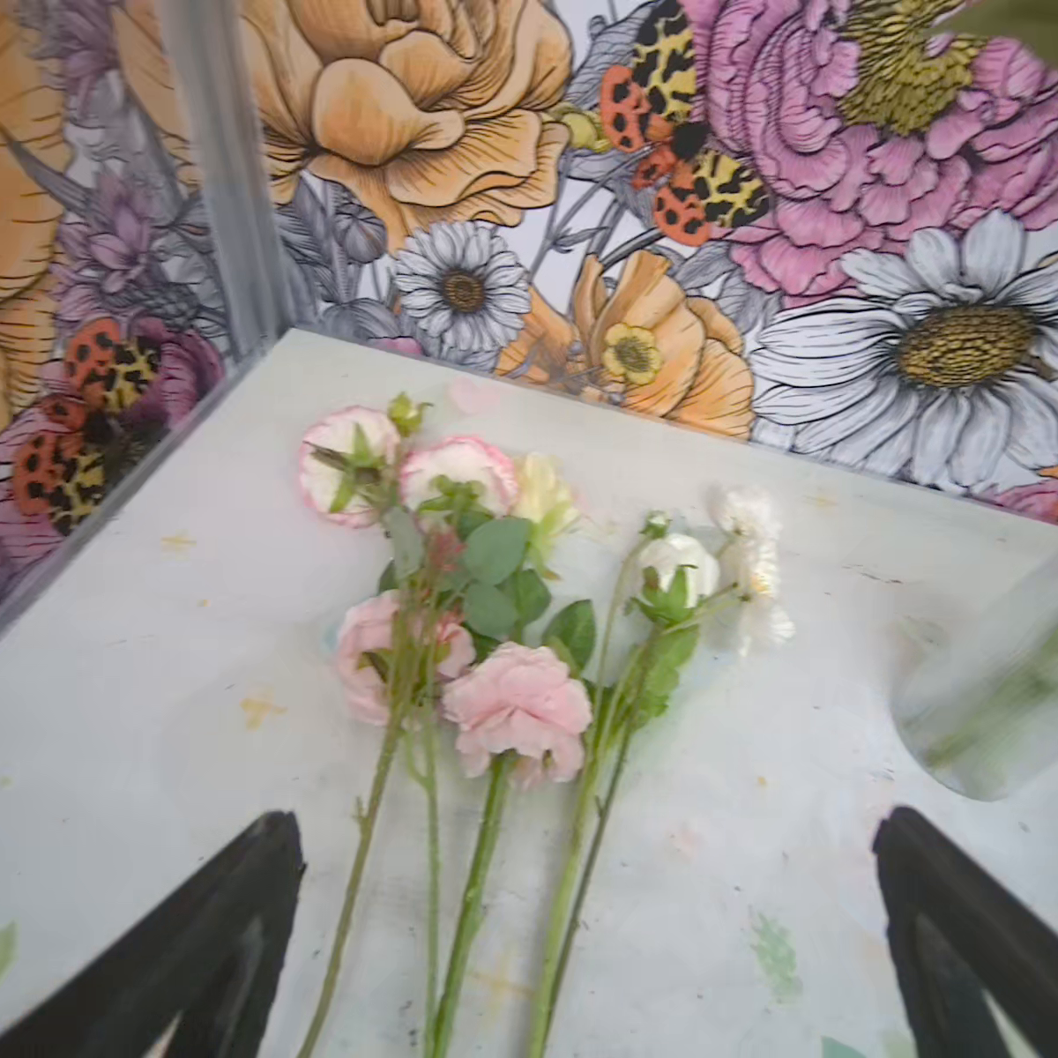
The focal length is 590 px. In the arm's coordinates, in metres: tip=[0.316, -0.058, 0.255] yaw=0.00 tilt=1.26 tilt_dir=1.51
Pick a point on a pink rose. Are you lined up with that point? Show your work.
Pink rose: at (517, 711)
Going straight down, the gripper lands at: (480, 1046)
Error right in the picture ≈ -0.001 m
Error up in the picture ≈ 0.118 m
Picture right, in the arm's axes = (cos(yaw), sin(yaw)) = (cos(0.00), sin(0.00)) = (1.000, 0.000)
Picture up, in the arm's axes = (-sin(yaw), cos(yaw)) = (0.000, 1.000)
Move = error right × picture right + error up × picture up = -0.001 × (1.000, 0.000) + 0.118 × (0.000, 1.000) = (-0.001, 0.118) m
New position = tip + move = (0.316, -0.058) + (-0.001, 0.118) = (0.315, 0.060) m
Length of the move = √((-0.001)² + 0.118²) = 0.118 m
Lined up (within 0.02 m)? 0.118 ≥ 0.02, so no
